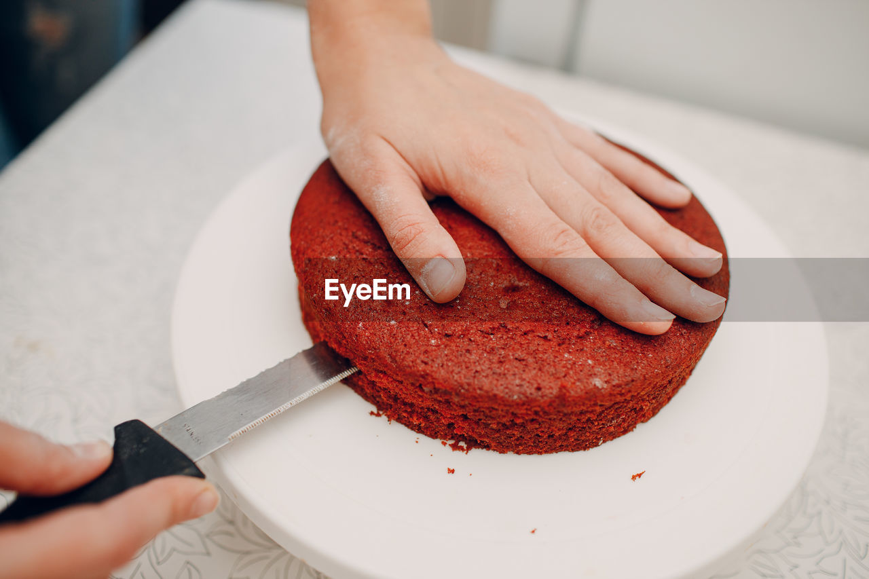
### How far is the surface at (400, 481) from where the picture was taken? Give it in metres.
0.257 metres.

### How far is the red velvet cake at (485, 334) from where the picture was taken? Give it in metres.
0.261 metres.

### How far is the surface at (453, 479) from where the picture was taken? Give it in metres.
0.260 metres.

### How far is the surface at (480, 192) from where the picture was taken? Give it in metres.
0.295 metres.

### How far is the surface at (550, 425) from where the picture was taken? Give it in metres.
0.257 metres.

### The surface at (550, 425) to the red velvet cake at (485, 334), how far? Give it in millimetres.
42 millimetres.

